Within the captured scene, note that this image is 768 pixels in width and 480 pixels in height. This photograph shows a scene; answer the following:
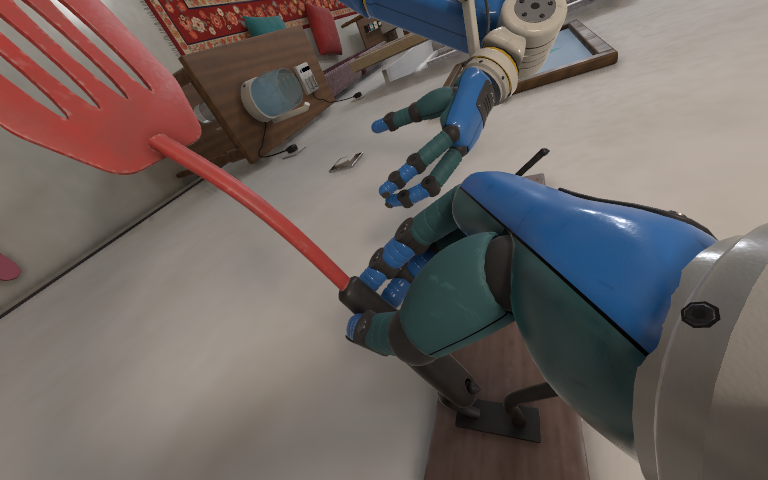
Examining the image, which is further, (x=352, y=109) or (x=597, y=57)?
(x=352, y=109)

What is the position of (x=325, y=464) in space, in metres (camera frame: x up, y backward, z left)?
(-0.191, -0.254, 0.050)

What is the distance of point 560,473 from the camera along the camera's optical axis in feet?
0.595

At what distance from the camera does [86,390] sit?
1.576 ft

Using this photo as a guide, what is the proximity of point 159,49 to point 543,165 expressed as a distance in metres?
2.090

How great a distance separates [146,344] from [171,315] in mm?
63

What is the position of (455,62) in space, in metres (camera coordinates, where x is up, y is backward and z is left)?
(0.929, -1.560, -0.374)

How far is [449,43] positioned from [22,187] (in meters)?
1.661

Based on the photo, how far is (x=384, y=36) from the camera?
3840mm

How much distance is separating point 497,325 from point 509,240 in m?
0.025

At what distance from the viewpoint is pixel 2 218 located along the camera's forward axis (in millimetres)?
1097

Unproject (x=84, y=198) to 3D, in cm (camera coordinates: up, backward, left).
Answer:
(18.1, -130.1, 130.7)

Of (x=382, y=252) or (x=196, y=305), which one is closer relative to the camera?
(x=382, y=252)

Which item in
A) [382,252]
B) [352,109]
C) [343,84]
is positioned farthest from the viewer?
[343,84]

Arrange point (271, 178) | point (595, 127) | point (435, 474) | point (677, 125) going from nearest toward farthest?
point (435, 474) < point (677, 125) < point (595, 127) < point (271, 178)

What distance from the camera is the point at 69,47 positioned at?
1307 millimetres

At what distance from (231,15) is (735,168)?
2.684 meters

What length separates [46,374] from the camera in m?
0.576

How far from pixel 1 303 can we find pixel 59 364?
888mm

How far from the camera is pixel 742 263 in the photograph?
0.042 metres

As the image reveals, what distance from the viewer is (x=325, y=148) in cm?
116.1

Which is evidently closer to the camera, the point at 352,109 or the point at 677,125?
the point at 677,125

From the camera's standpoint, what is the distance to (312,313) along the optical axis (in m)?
0.416
